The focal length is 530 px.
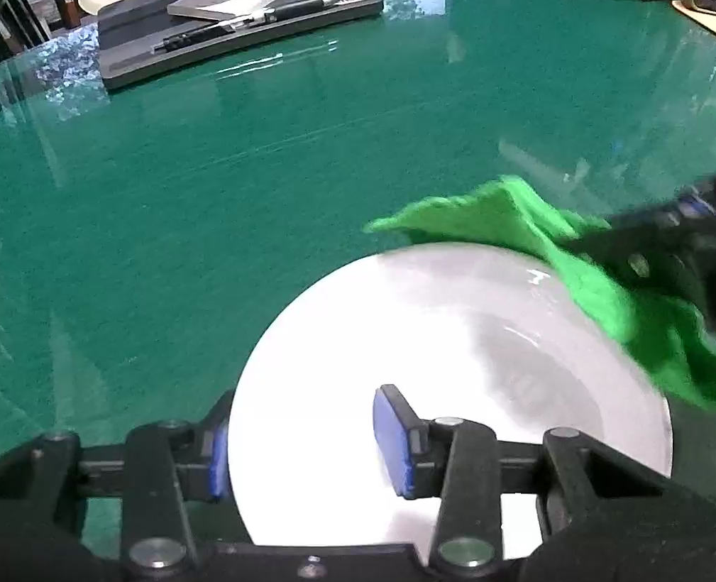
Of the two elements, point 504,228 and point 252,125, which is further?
point 252,125

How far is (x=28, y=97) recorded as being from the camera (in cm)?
34.5

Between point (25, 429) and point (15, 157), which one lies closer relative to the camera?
point (25, 429)

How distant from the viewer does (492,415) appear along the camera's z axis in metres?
0.159

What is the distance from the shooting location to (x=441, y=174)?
0.256m

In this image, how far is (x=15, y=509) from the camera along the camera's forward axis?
59 millimetres

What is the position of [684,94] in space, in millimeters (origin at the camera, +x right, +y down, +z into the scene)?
(236, -136, 305)

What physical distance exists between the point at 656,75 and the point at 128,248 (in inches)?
14.46

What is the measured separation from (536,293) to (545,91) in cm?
20.1

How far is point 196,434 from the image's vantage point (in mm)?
108

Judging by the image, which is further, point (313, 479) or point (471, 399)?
point (471, 399)

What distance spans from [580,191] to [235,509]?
0.697 feet

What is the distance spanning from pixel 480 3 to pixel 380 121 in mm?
197

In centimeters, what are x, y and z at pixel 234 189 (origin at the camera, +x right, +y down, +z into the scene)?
(-6.1, -5.1, 25.6)

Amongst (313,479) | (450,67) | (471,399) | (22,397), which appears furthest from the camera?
(450,67)

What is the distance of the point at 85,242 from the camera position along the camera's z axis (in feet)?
0.787

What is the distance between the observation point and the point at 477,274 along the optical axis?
6.30 inches

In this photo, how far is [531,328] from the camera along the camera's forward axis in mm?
162

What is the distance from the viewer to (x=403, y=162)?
26.3 cm

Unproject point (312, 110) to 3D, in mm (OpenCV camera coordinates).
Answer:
(-26, -105, 295)

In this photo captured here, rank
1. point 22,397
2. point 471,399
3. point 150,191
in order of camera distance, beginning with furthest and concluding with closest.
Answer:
1. point 150,191
2. point 22,397
3. point 471,399

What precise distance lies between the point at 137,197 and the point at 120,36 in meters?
0.199

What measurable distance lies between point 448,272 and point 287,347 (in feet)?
0.179
